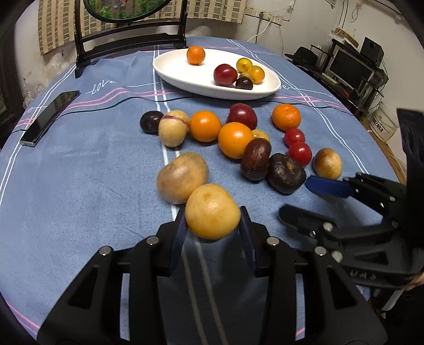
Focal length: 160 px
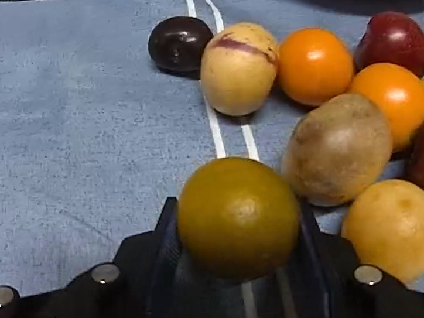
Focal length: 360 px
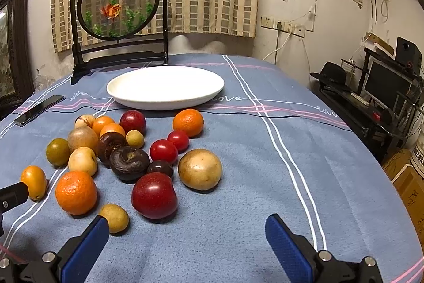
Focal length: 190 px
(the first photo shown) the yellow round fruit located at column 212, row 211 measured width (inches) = 1.4
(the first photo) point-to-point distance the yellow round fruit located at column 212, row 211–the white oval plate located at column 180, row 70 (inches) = 12.2
